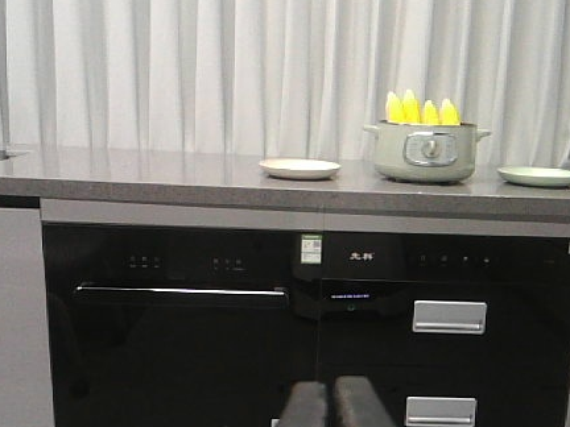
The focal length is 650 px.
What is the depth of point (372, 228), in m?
1.400
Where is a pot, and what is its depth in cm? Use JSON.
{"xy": [424, 154], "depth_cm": 145.4}
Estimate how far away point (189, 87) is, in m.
1.941
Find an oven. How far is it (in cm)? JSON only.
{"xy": [178, 349], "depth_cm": 144.3}
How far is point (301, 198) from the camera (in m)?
1.367
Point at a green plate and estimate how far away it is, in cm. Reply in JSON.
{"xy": [540, 178], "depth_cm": 150.7}
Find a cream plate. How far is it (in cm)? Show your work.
Position in the image: (300, 170)
Opposite edges: (261, 169), (338, 169)
Size in the image = 338 - 261 = 77 px
True size ≈ 17.7 cm
Depth = focal length · true size / size in the image = 650 · 17.7 / 77 = 149.4 cm
